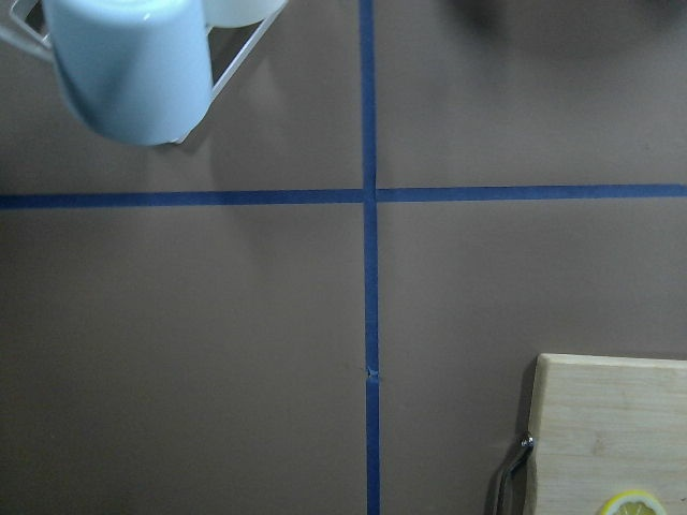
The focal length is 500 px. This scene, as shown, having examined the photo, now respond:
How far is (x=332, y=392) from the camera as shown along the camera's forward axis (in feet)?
1.25

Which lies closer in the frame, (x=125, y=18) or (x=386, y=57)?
(x=125, y=18)

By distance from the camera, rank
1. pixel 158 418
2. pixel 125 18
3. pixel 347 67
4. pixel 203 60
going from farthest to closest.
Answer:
1. pixel 158 418
2. pixel 347 67
3. pixel 203 60
4. pixel 125 18

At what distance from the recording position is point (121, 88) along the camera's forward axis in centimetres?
22.4

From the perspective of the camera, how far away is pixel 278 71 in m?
0.35

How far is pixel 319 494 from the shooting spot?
39.0cm

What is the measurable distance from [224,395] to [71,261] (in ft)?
0.49

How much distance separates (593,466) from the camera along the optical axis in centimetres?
37.7

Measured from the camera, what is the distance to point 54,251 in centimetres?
35.8

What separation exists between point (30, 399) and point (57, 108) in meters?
0.21

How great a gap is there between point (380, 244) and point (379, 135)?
7.8 centimetres

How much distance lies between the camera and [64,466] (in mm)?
378

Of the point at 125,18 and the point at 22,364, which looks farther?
the point at 22,364

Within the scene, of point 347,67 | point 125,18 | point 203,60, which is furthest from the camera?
point 347,67

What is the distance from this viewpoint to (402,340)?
1.242 ft

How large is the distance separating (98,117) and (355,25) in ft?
0.63

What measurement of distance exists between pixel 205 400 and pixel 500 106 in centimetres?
30.8

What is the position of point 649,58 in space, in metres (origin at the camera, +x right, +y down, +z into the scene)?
(0.223, -0.147, 0.361)

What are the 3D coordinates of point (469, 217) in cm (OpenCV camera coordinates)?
(9.3, -3.2, 36.9)

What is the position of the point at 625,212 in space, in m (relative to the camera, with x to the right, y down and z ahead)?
(0.211, -0.036, 0.374)

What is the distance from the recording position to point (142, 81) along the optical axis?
22.4cm

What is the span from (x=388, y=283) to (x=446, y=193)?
7.9 centimetres
